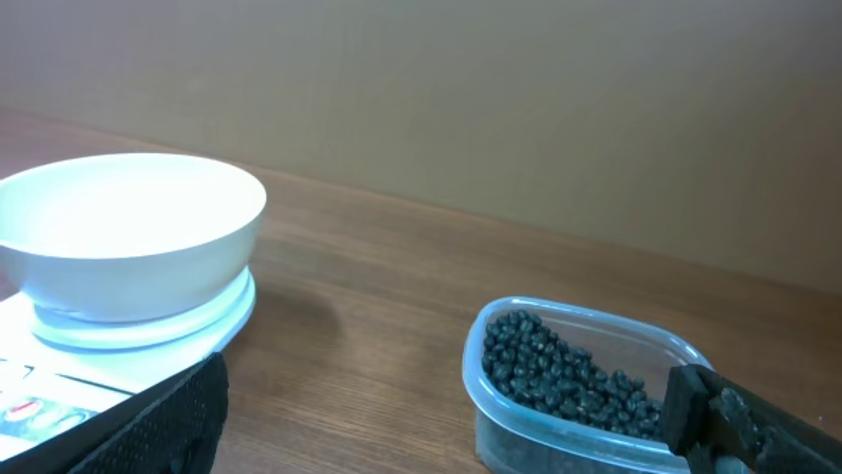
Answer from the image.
If this photo were flipped top-to-bottom, on which side would the bowl located at (129, 225) appear, right or left?
left

Tapping the bowl located at (129, 225) on its right edge sends it which way, toward the centre or away from the centre of the image?
away from the centre

